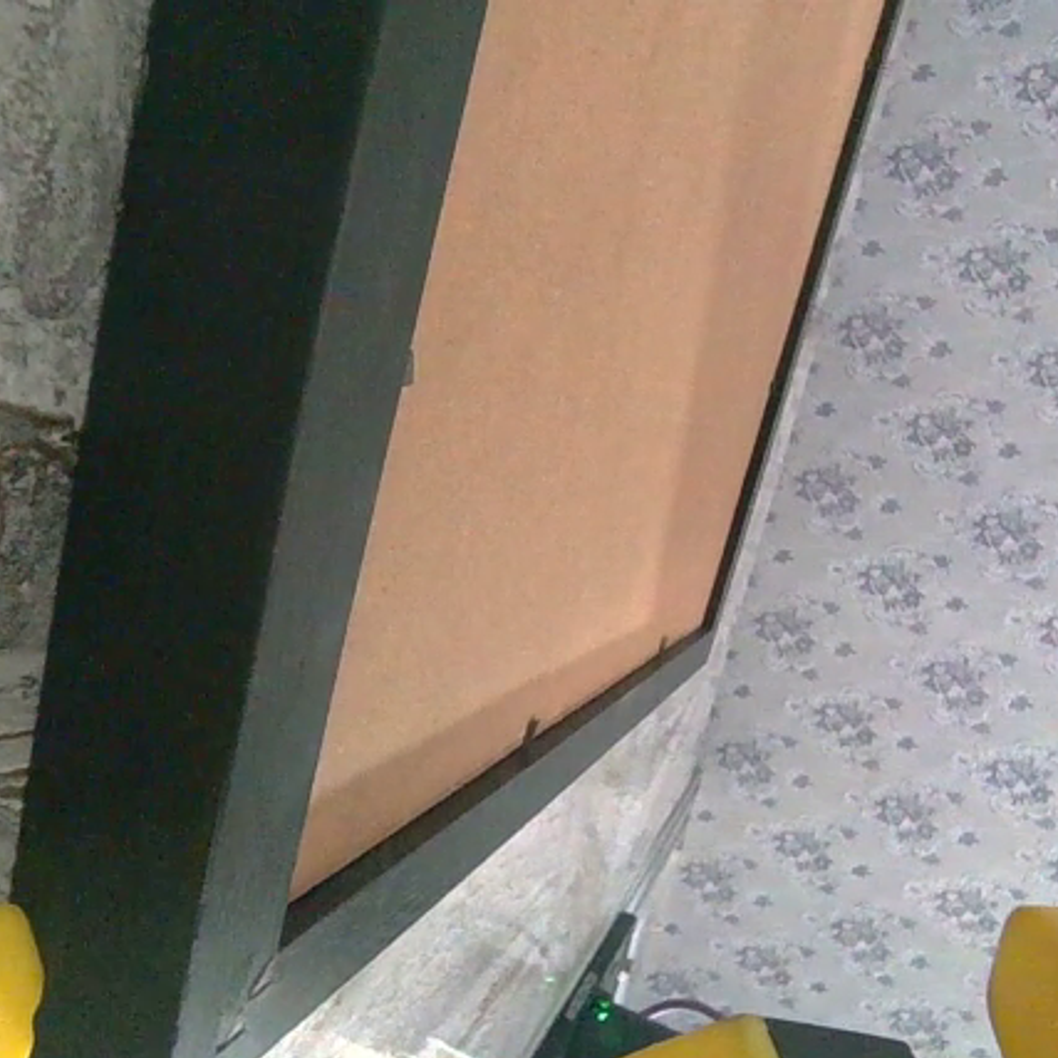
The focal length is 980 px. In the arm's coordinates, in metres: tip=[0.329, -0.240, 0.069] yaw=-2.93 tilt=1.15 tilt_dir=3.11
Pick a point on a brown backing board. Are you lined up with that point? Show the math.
Brown backing board: pixel (647, 142)
Where the gripper would land if lowered vertically: (232, 844)
Gap right in the image: about 0.158 m
Gap up in the image: about 0.036 m
Image right, in the arm's axes = (cos(yaw), sin(yaw)) = (cos(-2.93), sin(-2.93)) = (-0.978, -0.210)
Image up, in the arm's axes = (-sin(yaw), cos(yaw)) = (0.210, -0.978)
Move = gap right * image right + gap up * image up = 0.158 * (-0.978, -0.210) + 0.036 * (0.210, -0.978) = (-0.147, -0.068) m
Target = tip + move = (0.329, -0.240) + (-0.147, -0.068) = (0.182, -0.308) m
Length of the move = sqrt((-0.147)^2 + (-0.068)^2) = 0.162 m
Lined up (within 0.02 m)? 0.162 >= 0.02, so no
